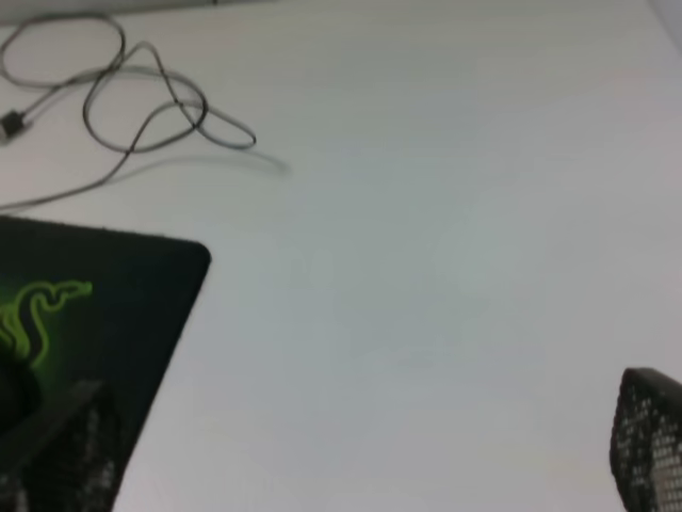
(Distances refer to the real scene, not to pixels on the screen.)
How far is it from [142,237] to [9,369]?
12.3 cm

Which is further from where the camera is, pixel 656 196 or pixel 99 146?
pixel 99 146

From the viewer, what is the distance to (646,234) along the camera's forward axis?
0.455 m

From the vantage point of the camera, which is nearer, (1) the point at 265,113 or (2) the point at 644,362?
(2) the point at 644,362

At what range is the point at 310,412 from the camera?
0.388 m

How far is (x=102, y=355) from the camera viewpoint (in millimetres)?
415

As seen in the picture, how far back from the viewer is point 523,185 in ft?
1.597

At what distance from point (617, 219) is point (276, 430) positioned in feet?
0.914

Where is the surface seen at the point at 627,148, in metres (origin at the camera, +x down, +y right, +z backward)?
(-0.083, 0.218, -0.504)

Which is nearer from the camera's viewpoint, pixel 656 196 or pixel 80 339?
pixel 80 339

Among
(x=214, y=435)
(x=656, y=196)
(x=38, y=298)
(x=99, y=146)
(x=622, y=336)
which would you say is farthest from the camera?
(x=99, y=146)

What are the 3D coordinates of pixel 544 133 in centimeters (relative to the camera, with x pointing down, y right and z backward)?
(-9.7, 15.9, -51.8)

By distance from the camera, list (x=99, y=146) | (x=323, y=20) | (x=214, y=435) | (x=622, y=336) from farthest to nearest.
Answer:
(x=323, y=20)
(x=99, y=146)
(x=622, y=336)
(x=214, y=435)

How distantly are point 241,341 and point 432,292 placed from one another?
13.0cm

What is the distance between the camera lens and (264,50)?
0.595 metres

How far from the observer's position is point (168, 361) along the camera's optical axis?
0.413 metres

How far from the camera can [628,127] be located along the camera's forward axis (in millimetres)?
519

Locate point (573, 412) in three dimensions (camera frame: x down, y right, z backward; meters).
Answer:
(0.091, 0.134, -0.380)

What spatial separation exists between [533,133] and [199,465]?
0.349m

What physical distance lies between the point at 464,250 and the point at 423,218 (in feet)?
0.129

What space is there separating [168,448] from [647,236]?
344 millimetres

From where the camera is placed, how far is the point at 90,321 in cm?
43.1

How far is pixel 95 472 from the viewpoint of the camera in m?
0.103
